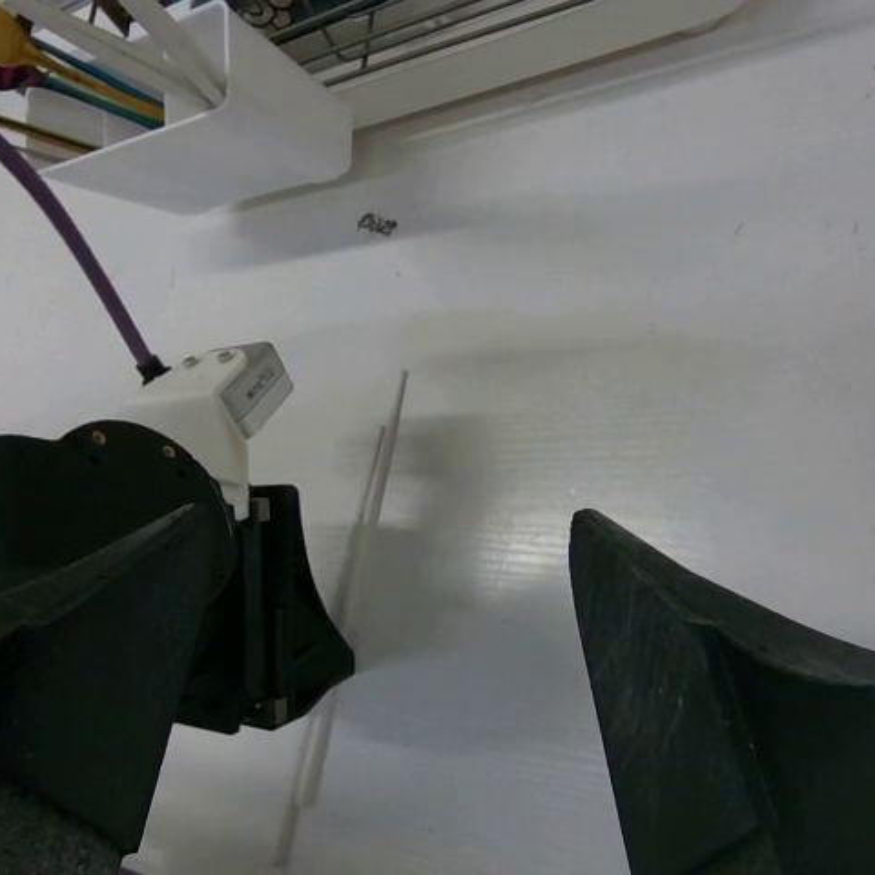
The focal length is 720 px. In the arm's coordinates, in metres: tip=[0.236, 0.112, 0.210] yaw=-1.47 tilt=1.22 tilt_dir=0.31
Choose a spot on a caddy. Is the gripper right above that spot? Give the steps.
Caddy: pixel (216, 137)
Where the gripper would land: (632, 591)
Gap right in the image ~ -0.152 m
Gap up in the image ~ 0.211 m
Image right, in the arm's axes = (cos(yaw), sin(yaw)) = (cos(-1.47), sin(-1.47)) = (0.101, -0.995)
Image up, in the arm's axes = (-sin(yaw), cos(yaw)) = (0.995, 0.101)
Move = gap right * image right + gap up * image up = -0.152 * (0.101, -0.995) + 0.211 * (0.995, 0.101) = (0.195, 0.173) m
New position = tip + move = (0.236, 0.112) + (0.195, 0.173) = (0.431, 0.285) m
Distance to move = sqrt(0.195**2 + 0.173**2) = 0.261 m
Lined up (within 0.02 m)? 0.261 >= 0.02, so no
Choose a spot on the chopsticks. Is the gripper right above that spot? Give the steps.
Chopsticks: pixel (363, 511)
Where the gripper would land: (632, 591)
Gap right in the image ~ -0.140 m
Gap up in the image ~ 0.046 m
Image right, in the arm's axes = (cos(yaw), sin(yaw)) = (cos(-1.47), sin(-1.47)) = (0.101, -0.995)
Image up, in the arm's axes = (-sin(yaw), cos(yaw)) = (0.995, 0.101)
Move = gap right * image right + gap up * image up = -0.140 * (0.101, -0.995) + 0.046 * (0.995, 0.101) = (0.032, 0.144) m
New position = tip + move = (0.236, 0.112) + (0.032, 0.144) = (0.268, 0.256) m
Distance to move = sqrt(0.032**2 + 0.144**2) = 0.148 m
Lined up (within 0.02 m)? 0.148 >= 0.02, so no
